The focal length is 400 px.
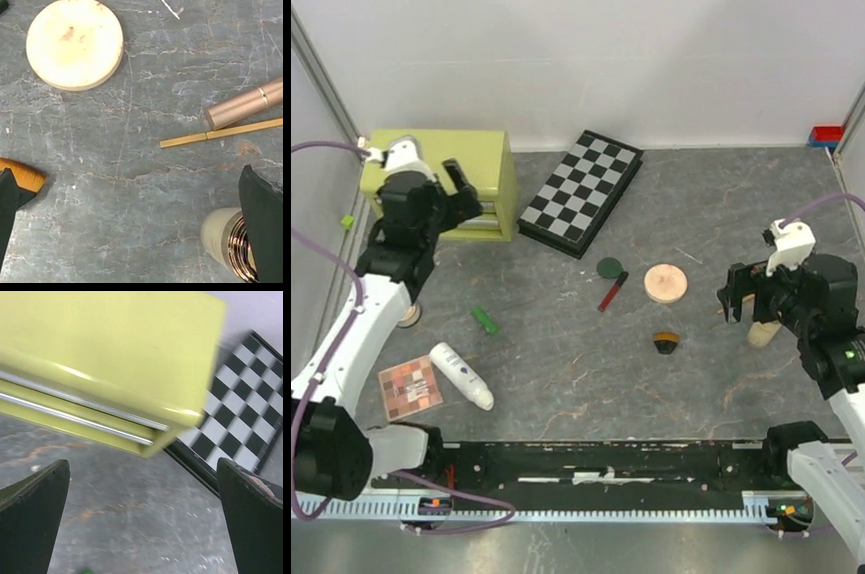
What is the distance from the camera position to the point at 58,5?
0.360 meters

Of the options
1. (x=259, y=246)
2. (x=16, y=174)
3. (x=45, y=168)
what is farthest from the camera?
(x=45, y=168)

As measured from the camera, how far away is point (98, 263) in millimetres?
332

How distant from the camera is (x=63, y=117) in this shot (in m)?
0.355

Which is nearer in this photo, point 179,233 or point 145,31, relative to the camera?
point 179,233

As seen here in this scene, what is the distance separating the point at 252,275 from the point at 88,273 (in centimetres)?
17.5

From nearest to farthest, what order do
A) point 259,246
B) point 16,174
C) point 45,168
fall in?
point 259,246
point 16,174
point 45,168

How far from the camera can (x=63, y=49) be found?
35.3 centimetres

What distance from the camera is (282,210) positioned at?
110mm

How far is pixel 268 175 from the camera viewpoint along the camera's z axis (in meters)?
0.339

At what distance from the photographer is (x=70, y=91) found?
35.8cm

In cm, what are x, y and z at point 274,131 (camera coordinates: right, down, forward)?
(11.4, -0.9, 34.5)

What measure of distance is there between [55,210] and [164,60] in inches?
6.49

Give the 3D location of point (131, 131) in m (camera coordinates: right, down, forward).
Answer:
(-0.009, -0.009, 0.350)

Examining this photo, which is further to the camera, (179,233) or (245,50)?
(245,50)

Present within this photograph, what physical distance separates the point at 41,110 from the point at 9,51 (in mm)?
66

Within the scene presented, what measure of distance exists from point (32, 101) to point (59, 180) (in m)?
0.077

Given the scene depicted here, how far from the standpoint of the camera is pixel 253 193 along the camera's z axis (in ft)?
0.445

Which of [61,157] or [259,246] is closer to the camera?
[259,246]

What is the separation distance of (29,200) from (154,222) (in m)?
0.108

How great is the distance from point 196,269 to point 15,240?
0.154m

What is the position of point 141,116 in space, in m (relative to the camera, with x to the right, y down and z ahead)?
(-0.001, -0.023, 0.352)

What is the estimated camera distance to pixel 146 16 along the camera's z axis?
368 mm
